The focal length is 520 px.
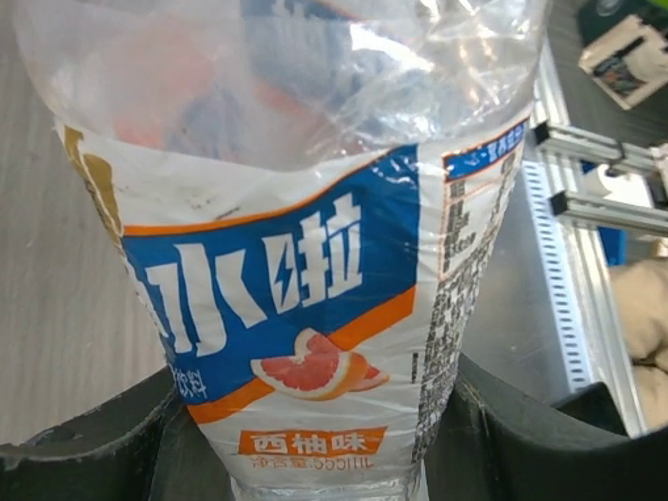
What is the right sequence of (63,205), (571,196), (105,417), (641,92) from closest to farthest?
(105,417) → (63,205) → (571,196) → (641,92)

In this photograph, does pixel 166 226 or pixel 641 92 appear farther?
pixel 641 92

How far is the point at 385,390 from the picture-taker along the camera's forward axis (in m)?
0.087

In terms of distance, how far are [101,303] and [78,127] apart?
1.271 feet

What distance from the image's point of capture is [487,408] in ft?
0.273

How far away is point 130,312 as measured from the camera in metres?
0.421

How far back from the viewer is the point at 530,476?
0.192 feet

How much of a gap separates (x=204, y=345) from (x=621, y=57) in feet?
9.720

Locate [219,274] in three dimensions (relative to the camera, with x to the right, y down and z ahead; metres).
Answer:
(-0.016, 0.003, 0.071)

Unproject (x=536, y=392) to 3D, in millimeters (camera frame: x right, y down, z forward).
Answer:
(232, 164, 582)

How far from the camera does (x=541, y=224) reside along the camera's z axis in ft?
2.267

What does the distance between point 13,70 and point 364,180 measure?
1.656 ft

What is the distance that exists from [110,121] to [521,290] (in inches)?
24.67

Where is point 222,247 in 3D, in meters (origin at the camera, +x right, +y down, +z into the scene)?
(-0.015, 0.000, 0.068)

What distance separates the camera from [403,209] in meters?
0.063

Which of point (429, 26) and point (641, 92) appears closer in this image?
point (429, 26)

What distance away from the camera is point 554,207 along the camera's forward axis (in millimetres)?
709

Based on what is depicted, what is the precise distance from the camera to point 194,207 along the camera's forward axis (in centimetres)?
6.5

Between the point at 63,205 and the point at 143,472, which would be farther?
the point at 63,205

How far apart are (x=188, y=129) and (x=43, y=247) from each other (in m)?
0.409

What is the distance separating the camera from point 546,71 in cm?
83.9

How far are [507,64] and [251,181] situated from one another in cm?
3.3

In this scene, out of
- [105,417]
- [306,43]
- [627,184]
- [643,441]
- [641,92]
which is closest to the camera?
[643,441]
